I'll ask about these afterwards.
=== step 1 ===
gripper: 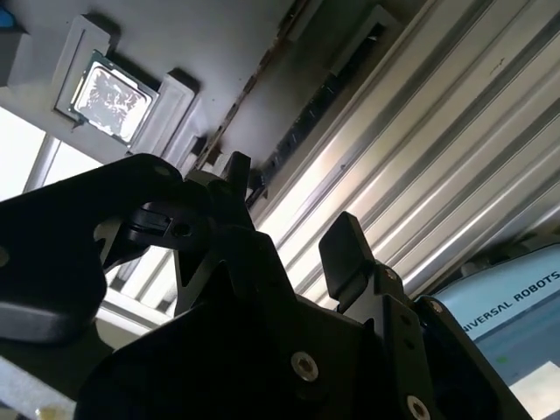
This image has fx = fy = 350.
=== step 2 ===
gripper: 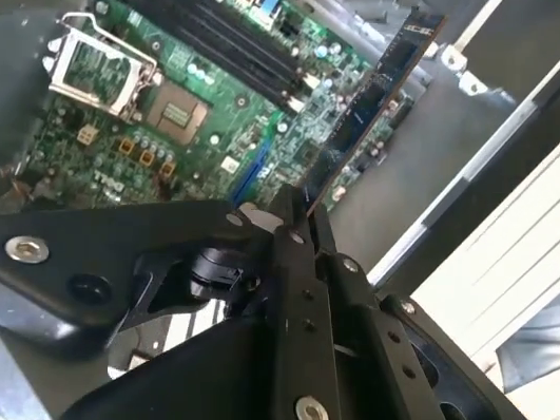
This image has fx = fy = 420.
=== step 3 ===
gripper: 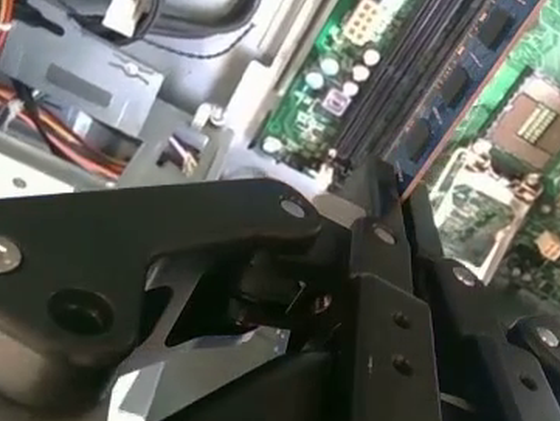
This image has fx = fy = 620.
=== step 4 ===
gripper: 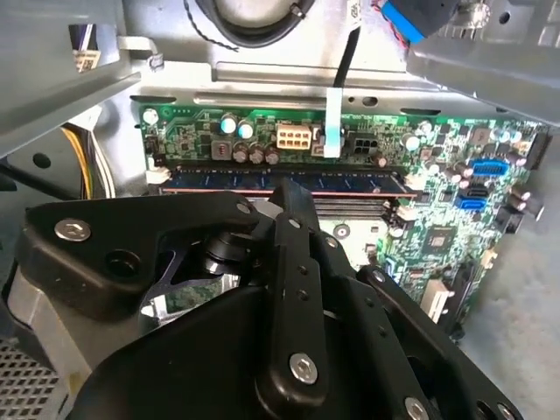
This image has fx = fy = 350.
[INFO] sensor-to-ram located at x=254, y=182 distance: 18.5cm.
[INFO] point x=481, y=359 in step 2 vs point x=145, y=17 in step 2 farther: Point x=481, y=359 in step 2.
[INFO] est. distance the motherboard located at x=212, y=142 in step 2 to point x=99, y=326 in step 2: 29.1cm.
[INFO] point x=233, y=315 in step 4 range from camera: 7.7cm.
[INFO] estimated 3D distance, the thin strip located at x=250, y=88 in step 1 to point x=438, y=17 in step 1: 10.7cm.
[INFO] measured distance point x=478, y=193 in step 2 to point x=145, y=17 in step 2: 25.4cm.
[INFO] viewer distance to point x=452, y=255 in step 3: 33.0cm.
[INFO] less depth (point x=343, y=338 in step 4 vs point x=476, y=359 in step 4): Point x=343, y=338 in step 4.
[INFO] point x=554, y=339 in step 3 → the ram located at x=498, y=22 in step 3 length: 7.5cm.
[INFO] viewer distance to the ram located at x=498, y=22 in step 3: 13.9cm.
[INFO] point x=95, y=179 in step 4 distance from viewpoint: 20.7cm.
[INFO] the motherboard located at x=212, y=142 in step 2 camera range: 34.7cm.
